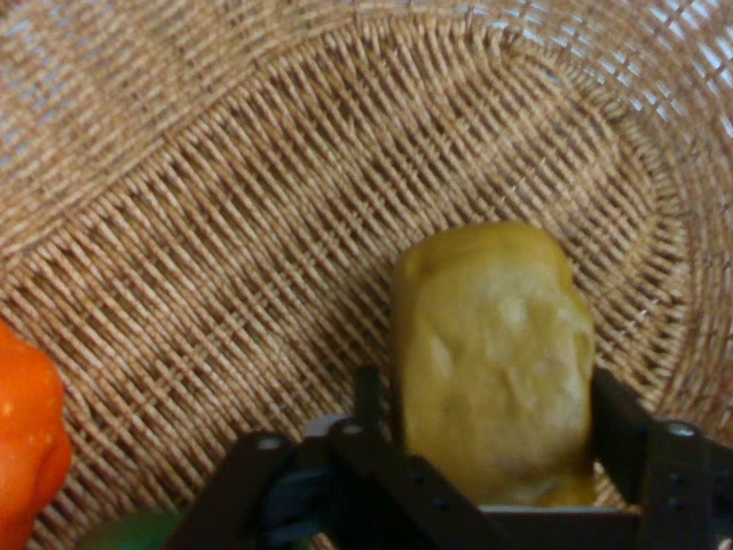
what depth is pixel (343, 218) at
approximately 9 in
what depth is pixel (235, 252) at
approximately 9 in
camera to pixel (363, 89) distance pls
approximately 9 in
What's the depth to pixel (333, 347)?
approximately 9 in
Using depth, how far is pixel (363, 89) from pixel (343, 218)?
approximately 2 in
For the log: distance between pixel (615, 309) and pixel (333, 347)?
approximately 4 in
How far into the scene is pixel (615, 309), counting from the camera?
approximately 9 in
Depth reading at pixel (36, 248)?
approximately 9 in
